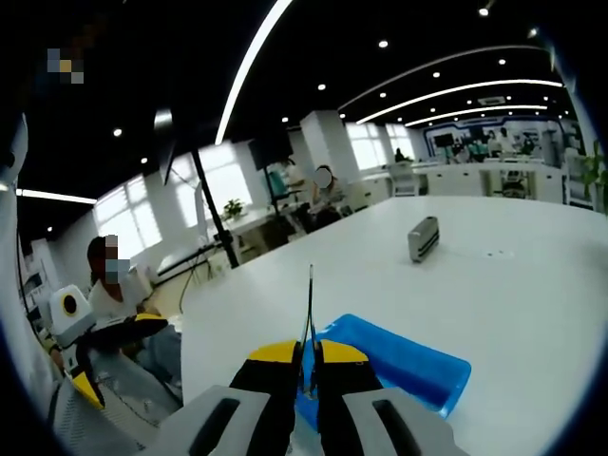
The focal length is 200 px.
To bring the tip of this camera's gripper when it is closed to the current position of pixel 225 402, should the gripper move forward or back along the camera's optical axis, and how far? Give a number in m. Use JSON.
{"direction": "back", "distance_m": 0.079}

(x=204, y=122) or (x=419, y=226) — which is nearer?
(x=419, y=226)

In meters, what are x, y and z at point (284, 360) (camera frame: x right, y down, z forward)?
(-0.010, 0.050, 0.075)

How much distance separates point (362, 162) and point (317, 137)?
1910mm

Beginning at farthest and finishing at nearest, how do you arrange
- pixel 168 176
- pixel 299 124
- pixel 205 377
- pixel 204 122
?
pixel 299 124 → pixel 204 122 → pixel 168 176 → pixel 205 377

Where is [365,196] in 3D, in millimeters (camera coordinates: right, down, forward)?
(1154, -940, 3775)

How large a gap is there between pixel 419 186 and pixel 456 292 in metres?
2.71

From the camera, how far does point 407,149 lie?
565.1 centimetres

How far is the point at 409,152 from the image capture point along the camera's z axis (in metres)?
5.69

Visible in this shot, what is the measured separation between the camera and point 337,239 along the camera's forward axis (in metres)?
0.67

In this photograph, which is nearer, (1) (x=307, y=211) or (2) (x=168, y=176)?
(2) (x=168, y=176)

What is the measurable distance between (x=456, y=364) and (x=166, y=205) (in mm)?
4651

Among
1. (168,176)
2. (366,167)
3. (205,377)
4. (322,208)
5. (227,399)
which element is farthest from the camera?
(366,167)

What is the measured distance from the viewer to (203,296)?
1.748 ft

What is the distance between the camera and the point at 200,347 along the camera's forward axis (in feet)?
1.01

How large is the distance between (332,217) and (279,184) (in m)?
0.88

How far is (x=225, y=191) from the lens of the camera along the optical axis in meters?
4.03

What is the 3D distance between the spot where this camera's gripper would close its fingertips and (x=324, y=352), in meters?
0.04

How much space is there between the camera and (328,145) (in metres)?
3.80

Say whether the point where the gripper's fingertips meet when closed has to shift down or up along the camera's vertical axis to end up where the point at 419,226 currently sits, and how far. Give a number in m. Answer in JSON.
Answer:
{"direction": "up", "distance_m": 0.099}

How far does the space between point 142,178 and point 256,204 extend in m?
2.80

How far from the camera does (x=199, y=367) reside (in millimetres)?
256

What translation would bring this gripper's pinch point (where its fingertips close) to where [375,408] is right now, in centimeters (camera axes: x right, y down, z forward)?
(1.9, -0.7, -7.8)

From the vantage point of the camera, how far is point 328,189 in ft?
8.11

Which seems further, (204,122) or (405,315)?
(204,122)

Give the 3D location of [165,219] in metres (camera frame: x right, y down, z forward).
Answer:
(-2.994, -0.505, 3.476)

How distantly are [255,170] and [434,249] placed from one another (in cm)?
450.2
